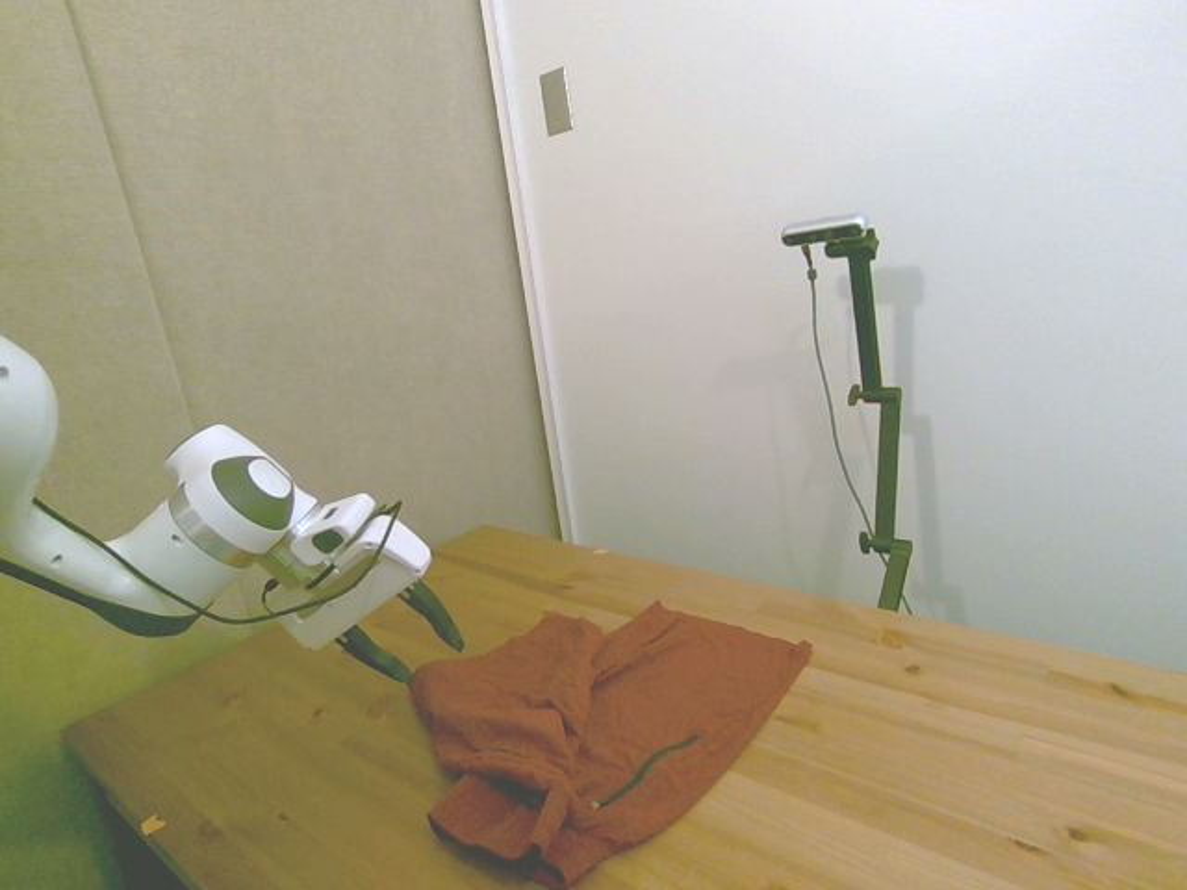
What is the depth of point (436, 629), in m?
0.80
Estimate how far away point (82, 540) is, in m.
0.61
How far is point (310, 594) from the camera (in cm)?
79.6
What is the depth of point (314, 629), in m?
0.81
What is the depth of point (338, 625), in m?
0.81
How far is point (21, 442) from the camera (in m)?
0.48
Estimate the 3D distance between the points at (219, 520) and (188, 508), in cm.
2.9
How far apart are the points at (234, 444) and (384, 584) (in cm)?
20.6
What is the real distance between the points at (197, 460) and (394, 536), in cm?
19.5
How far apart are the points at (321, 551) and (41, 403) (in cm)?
30.2
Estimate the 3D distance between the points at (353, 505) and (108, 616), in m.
0.23
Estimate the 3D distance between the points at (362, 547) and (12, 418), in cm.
33.4
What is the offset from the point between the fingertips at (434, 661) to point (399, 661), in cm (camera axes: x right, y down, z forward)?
-4.4, 0.4, 1.4
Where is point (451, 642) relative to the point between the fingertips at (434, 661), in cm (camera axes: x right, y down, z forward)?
2.5, -3.0, -3.2
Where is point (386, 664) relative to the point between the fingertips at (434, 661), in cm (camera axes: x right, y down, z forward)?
-5.5, 0.4, -0.1
